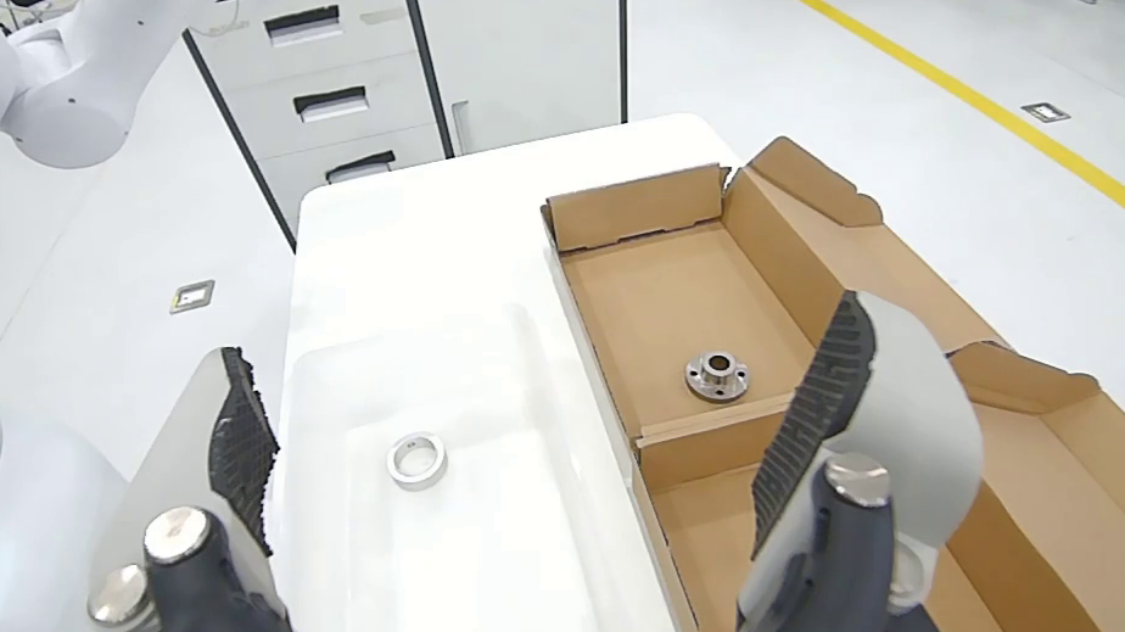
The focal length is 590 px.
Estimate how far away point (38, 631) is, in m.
0.37
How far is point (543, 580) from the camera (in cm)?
42.5
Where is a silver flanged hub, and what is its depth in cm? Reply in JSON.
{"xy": [717, 378], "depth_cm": 52.0}
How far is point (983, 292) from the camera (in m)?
1.47
